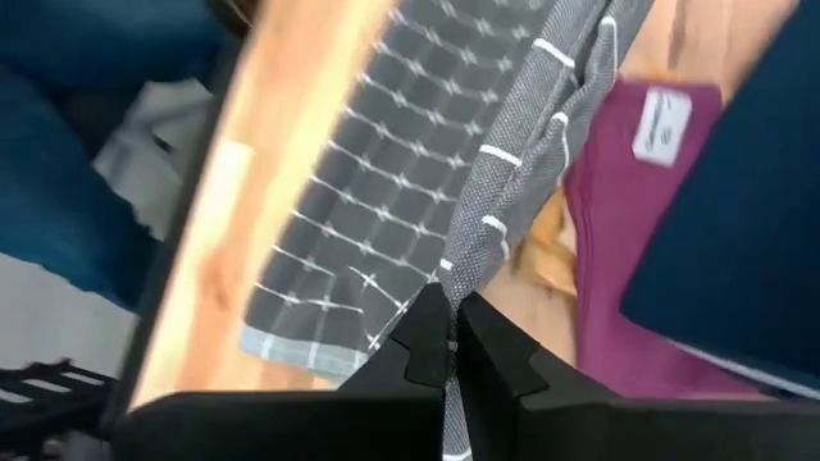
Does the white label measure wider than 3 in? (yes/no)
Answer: no
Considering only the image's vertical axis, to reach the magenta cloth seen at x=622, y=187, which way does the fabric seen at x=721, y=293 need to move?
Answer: up
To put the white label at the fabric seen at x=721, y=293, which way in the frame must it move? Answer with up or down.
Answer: down
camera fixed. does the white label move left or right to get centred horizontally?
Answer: left
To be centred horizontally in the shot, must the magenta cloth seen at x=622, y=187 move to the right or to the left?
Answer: left
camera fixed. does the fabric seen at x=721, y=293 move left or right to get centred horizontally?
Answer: left
